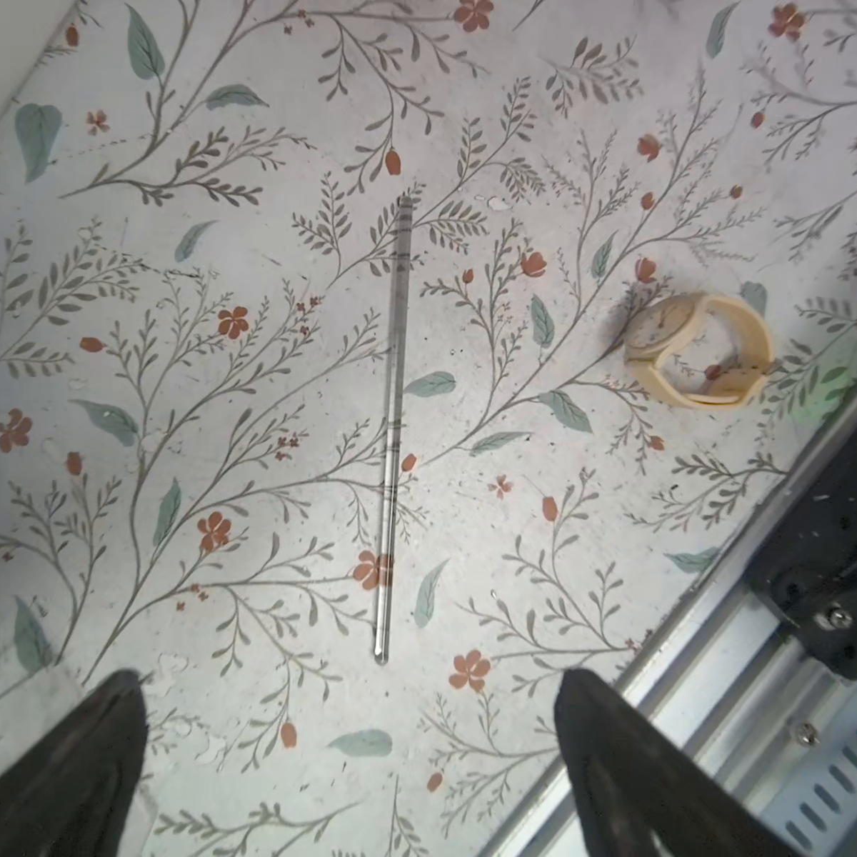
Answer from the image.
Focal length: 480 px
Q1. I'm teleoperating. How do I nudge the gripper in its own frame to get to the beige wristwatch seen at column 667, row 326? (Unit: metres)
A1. right: 0.138 / up: 0.030 / forward: 0.141

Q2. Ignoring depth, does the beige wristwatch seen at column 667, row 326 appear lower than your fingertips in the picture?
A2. no

